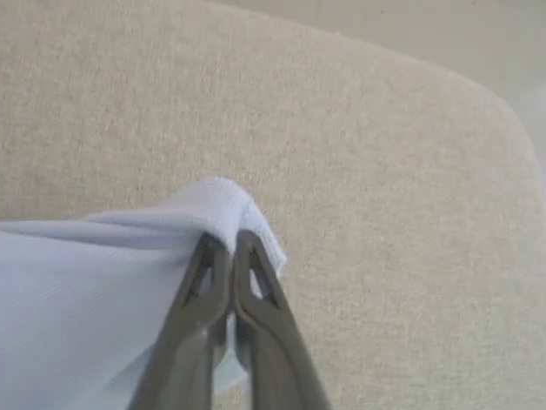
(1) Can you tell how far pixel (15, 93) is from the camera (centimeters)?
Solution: 20.5
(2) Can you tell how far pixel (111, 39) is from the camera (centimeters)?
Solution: 23.9
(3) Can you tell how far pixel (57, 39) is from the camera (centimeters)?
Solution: 22.5
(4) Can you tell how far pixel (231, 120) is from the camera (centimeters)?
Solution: 25.2
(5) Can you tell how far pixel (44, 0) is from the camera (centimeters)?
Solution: 23.1
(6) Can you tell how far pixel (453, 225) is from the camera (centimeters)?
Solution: 29.9
